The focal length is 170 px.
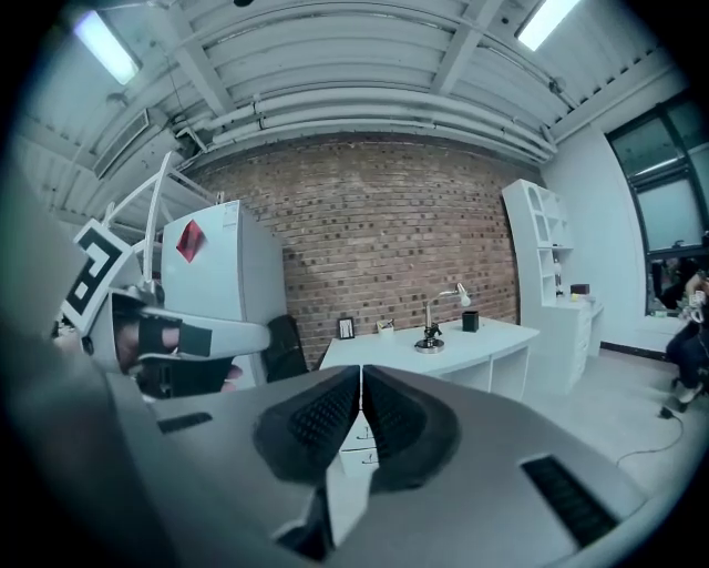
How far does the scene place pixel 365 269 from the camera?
122.3cm

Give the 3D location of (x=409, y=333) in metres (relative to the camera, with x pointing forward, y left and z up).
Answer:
(1.118, -0.348, -0.345)

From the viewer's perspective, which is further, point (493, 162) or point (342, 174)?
point (493, 162)

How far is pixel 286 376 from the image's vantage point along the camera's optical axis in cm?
79.6

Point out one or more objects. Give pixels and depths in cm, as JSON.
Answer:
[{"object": "lamp", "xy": [431, 326], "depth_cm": 79.8}]

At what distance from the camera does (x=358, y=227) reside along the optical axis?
1.225m

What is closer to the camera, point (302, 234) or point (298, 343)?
point (298, 343)

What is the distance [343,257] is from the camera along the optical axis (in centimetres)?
121.4

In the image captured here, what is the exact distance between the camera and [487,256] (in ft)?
4.269

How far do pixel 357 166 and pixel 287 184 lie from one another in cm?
59.8

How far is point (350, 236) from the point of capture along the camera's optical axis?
1.220 metres

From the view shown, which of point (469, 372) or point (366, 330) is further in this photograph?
point (366, 330)

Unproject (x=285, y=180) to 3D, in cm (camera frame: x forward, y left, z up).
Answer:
(119.4, 61.7, 86.3)

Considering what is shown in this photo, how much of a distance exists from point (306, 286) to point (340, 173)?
95.8 centimetres

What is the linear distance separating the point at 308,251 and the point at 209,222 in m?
0.695

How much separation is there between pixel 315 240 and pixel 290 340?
72.0 cm

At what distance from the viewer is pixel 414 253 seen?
1251mm

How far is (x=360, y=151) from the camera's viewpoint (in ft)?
4.074
